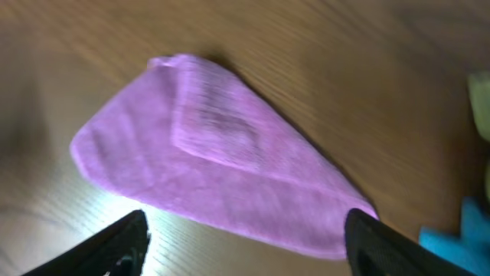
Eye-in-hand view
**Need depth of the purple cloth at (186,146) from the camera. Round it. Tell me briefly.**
Estimated at 29 cm.

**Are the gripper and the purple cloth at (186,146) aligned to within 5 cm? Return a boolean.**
false

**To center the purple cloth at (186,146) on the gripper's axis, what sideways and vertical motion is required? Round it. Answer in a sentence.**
You'd move 7 cm to the left and 6 cm down.

